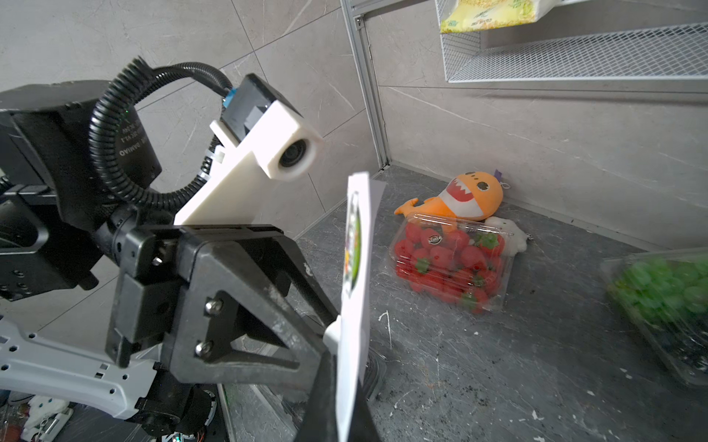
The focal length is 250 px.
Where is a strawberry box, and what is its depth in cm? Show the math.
Position in the image: (451, 261)
Edge pixels: (439, 298), (465, 220)
Span in pixels = sqrt((465 - 439)^2 + (298 - 220)^2) = 82 px
True span ≈ 16.2 cm
Distance = focal length * true span / span in pixels = 250 * 16.2 / 82 = 49.4 cm
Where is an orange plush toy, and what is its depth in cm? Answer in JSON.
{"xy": [470, 198], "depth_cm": 50.9}
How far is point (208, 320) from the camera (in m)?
0.115
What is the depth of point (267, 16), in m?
0.557
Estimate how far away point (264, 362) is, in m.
0.116
